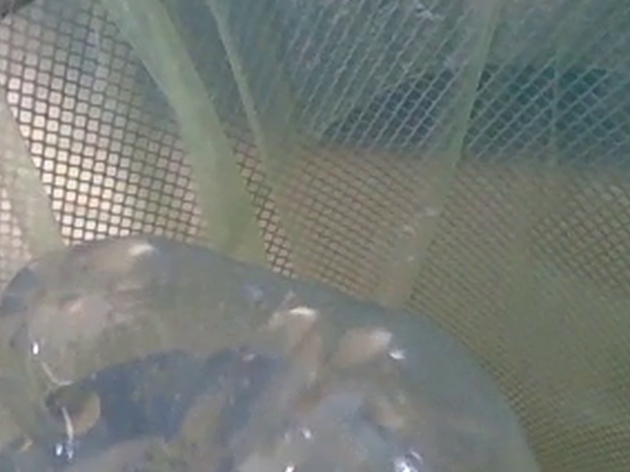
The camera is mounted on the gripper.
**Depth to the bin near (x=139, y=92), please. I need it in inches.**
8.0in.

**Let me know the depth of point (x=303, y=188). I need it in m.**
0.235m.

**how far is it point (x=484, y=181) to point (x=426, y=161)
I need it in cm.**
1.5cm.

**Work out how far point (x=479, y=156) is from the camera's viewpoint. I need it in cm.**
22.1cm.

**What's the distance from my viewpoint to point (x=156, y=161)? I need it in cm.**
21.8cm.

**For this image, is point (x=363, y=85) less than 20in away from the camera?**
Yes.

